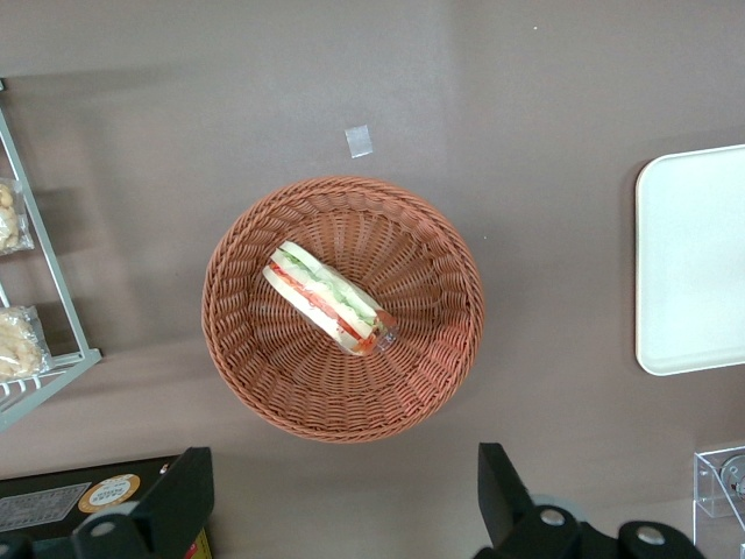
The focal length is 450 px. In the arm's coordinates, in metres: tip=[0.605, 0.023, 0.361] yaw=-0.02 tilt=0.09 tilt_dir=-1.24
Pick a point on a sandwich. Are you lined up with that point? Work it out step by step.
Sandwich: pixel (326, 299)
Where the gripper would land: (352, 254)
Gap right in the picture ≈ -0.024 m
Gap up in the picture ≈ -0.024 m
Picture right, in the arm's axes = (cos(yaw), sin(yaw)) = (cos(-0.02), sin(-0.02)) = (1.000, -0.020)
Picture up, in the arm's axes = (-sin(yaw), cos(yaw)) = (0.020, 1.000)
Move = gap right × picture right + gap up × picture up = -0.024 × (1.000, -0.020) + (-0.024) × (0.020, 1.000) = (-0.024, -0.024) m
Goal = tip + move = (0.605, 0.023) + (-0.024, -0.024) = (0.581, -0.001) m
Length of the move = √((-0.024)² + (-0.024)²) = 0.034 m
Lined up (within 0.02 m)? 0.034 ≥ 0.02, so no
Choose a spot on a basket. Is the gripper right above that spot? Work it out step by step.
Basket: pixel (239, 349)
Where the gripper would land: (352, 254)
Gap right in the picture ≈ -0.125 m
Gap up in the picture ≈ -0.097 m
Picture right, in the arm's axes = (cos(yaw), sin(yaw)) = (cos(-0.02), sin(-0.02)) = (1.000, -0.020)
Picture up, in the arm's axes = (-sin(yaw), cos(yaw)) = (0.020, 1.000)
Move = gap right × picture right + gap up × picture up = -0.125 × (1.000, -0.020) + (-0.097) × (0.020, 1.000) = (-0.127, -0.095) m
Goal = tip + move = (0.605, 0.023) + (-0.127, -0.095) = (0.478, -0.072) m
Length of the move = √((-0.127)² + (-0.095)²) = 0.159 m
Lined up (within 0.02 m)? 0.159 ≥ 0.02, so no
